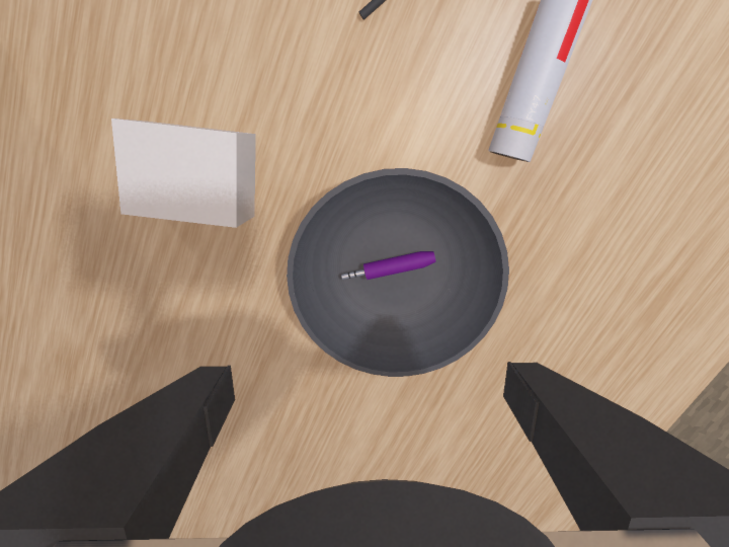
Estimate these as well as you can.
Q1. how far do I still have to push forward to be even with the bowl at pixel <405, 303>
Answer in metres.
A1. 0.105 metres

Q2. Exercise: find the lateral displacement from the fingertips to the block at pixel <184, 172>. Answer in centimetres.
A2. left: 8.5 centimetres

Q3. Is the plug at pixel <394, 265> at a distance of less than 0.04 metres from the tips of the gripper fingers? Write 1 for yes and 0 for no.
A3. 0

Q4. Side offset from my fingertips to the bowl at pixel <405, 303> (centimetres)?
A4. right: 2.4 centimetres

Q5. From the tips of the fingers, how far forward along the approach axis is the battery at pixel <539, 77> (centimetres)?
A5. 8.4 centimetres

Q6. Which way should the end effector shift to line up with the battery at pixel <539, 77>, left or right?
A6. right

